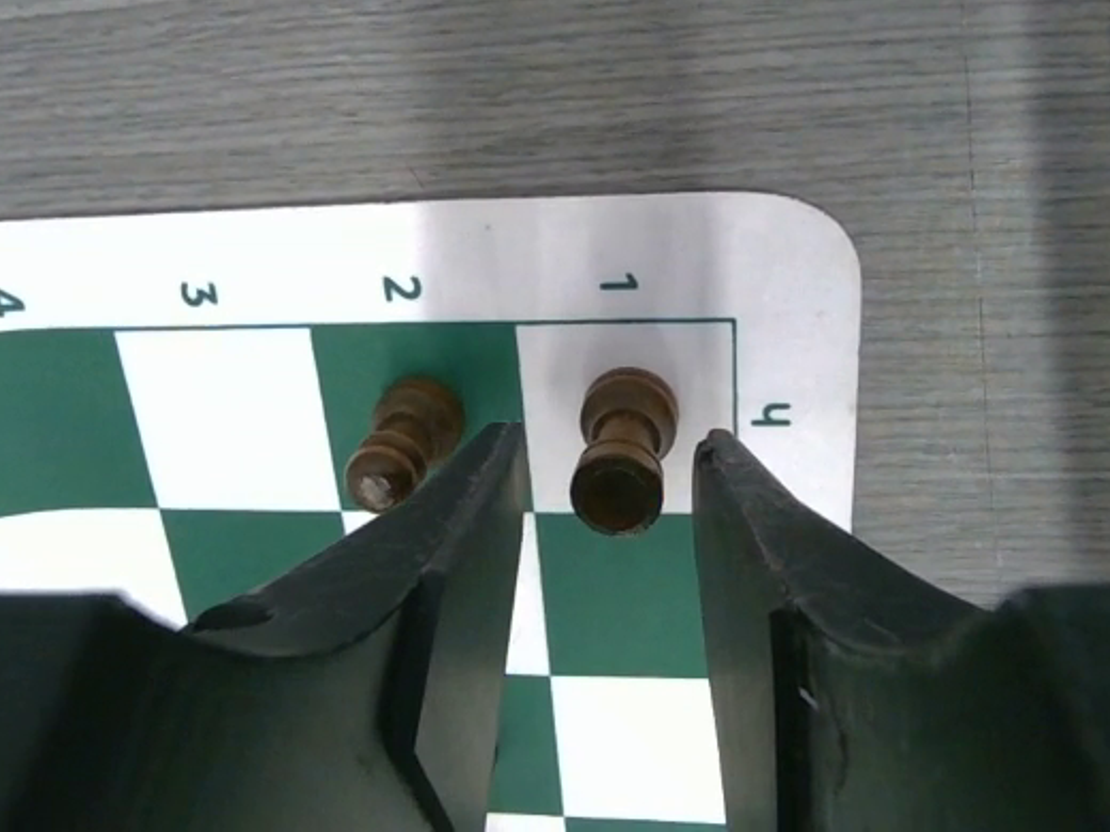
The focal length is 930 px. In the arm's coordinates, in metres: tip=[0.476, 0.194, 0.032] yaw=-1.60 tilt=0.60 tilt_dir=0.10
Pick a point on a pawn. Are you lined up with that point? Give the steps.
Pawn: at (628, 404)
Going straight down, the gripper lands at: (602, 443)
Gap right in the image ~ 0.004 m
Gap up in the image ~ 0.005 m
Image right, in the arm's axes = (cos(yaw), sin(yaw)) = (cos(-1.60), sin(-1.60)) = (-0.029, -1.000)
Image up, in the arm's axes = (-sin(yaw), cos(yaw)) = (1.000, -0.029)
Move = gap right * image right + gap up * image up = 0.004 * (-0.029, -1.000) + 0.005 * (1.000, -0.029) = (0.005, -0.004) m
Goal = tip + move = (0.476, 0.194) + (0.005, -0.004) = (0.481, 0.190) m
Distance to move = sqrt(0.005**2 + (-0.004)**2) = 0.006 m
Lined up (within 0.02 m)? 0.006 < 0.02, so yes
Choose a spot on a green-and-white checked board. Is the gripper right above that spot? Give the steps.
Green-and-white checked board: at (50, 404)
Going straight down, the gripper lands at: (602, 443)
Gap right in the image ~ -0.106 m
Gap up in the image ~ -0.001 m
Image right, in the arm's axes = (cos(yaw), sin(yaw)) = (cos(-1.60), sin(-1.60)) = (-0.029, -1.000)
Image up, in the arm's axes = (-sin(yaw), cos(yaw)) = (1.000, -0.029)
Move = gap right * image right + gap up * image up = -0.106 * (-0.029, -1.000) + (-0.001) * (1.000, -0.029) = (0.002, 0.106) m
Goal = tip + move = (0.476, 0.194) + (0.002, 0.106) = (0.478, 0.300) m
Distance to move = sqrt(0.002**2 + 0.106**2) = 0.106 m
Lined up (within 0.02 m)? 0.106 >= 0.02, so no
